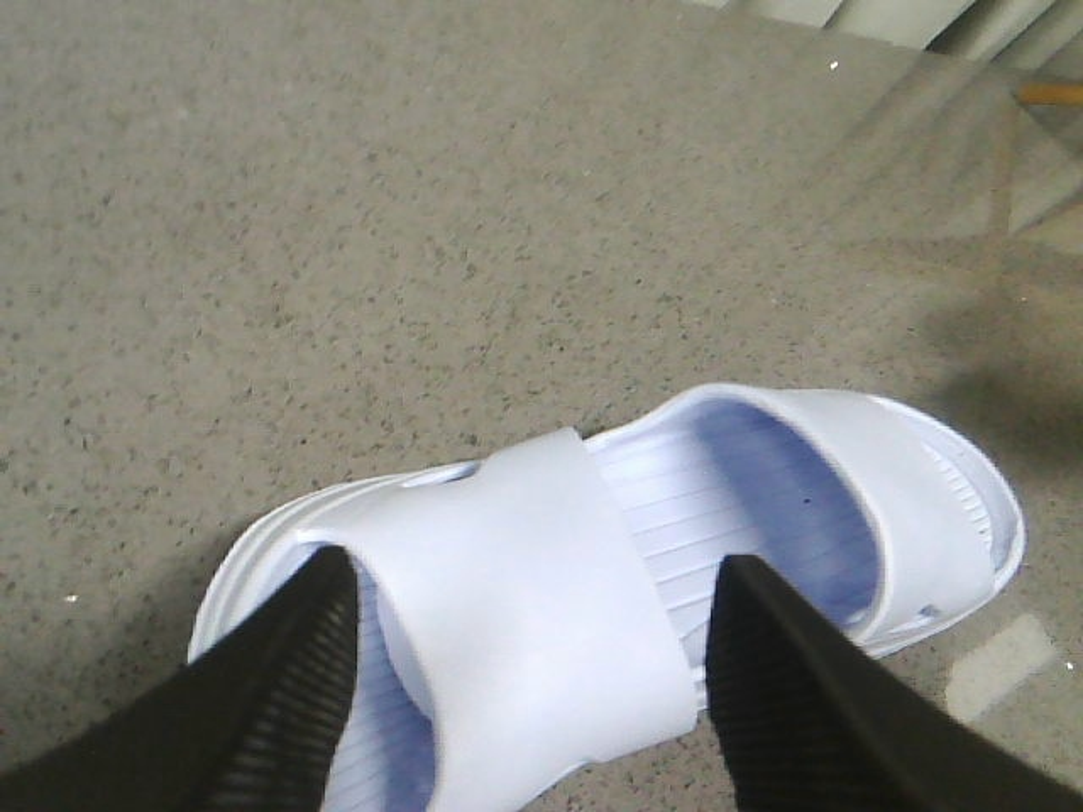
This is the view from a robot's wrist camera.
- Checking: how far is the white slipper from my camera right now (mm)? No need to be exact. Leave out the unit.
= 223
